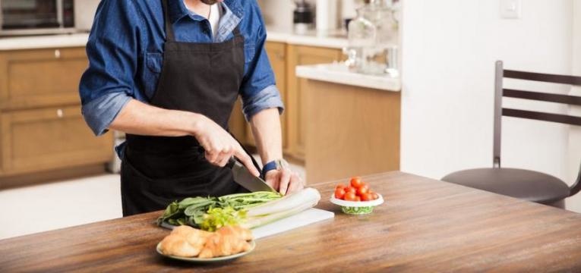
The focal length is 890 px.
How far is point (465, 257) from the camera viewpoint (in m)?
1.72

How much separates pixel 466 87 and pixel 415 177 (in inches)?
53.4

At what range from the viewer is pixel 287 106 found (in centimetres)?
592

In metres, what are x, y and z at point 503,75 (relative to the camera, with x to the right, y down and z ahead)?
(0.80, -0.23, 3.33)

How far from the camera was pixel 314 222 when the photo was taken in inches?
77.4

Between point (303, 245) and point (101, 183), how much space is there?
391 centimetres

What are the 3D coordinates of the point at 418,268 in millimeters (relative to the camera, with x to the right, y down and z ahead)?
(237, 246, 1654)

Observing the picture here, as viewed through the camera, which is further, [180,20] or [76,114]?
[76,114]

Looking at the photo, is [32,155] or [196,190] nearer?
[196,190]

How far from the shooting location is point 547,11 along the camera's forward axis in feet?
11.1

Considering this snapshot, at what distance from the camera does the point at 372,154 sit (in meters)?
3.96

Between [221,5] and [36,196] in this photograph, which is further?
[36,196]

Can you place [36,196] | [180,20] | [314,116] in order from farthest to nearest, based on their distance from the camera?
1. [36,196]
2. [314,116]
3. [180,20]

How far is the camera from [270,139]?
2.38 metres

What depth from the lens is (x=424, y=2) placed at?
3.76 metres

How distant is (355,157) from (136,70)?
2042mm

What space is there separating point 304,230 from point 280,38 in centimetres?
401

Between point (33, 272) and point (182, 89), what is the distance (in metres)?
0.74

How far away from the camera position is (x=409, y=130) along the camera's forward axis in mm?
3828

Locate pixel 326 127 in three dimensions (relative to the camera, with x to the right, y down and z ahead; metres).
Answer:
(0.17, -0.05, 4.22)

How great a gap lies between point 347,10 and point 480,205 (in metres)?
4.16

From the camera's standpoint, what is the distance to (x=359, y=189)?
204 cm

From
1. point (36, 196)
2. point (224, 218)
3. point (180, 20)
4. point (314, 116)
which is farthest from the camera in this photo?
point (36, 196)
